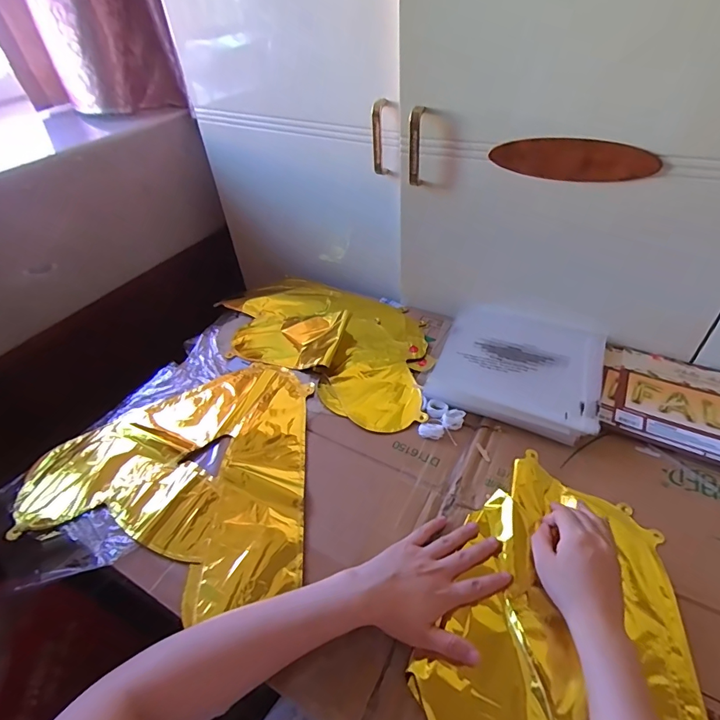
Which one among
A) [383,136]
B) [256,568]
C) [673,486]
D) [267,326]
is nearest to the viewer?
[256,568]

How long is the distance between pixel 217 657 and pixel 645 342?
669 millimetres

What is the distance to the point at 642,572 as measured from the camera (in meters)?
0.43

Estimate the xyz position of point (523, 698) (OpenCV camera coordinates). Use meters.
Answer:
(0.140, 0.289, 0.368)

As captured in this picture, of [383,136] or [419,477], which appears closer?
[419,477]

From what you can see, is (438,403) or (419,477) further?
(438,403)

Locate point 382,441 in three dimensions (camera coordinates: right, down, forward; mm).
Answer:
(30, 109, 573)

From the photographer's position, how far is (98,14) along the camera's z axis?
0.96 metres

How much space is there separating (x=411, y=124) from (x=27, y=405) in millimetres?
862

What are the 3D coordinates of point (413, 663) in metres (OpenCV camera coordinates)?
(0.049, 0.278, 0.394)

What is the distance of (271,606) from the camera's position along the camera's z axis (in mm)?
380

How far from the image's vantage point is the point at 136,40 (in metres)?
1.06

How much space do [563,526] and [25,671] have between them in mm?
998

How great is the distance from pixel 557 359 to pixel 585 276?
132mm

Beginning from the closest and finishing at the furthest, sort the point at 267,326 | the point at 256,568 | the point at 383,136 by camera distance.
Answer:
the point at 256,568
the point at 383,136
the point at 267,326

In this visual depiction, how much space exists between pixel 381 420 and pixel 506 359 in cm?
21.2

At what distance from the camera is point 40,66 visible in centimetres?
122.1

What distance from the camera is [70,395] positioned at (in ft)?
2.90

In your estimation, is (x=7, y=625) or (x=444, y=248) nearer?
(x=444, y=248)

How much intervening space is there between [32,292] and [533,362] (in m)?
0.97

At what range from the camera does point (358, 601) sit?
386mm

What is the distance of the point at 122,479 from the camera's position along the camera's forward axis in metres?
0.55

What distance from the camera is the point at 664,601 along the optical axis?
412 millimetres
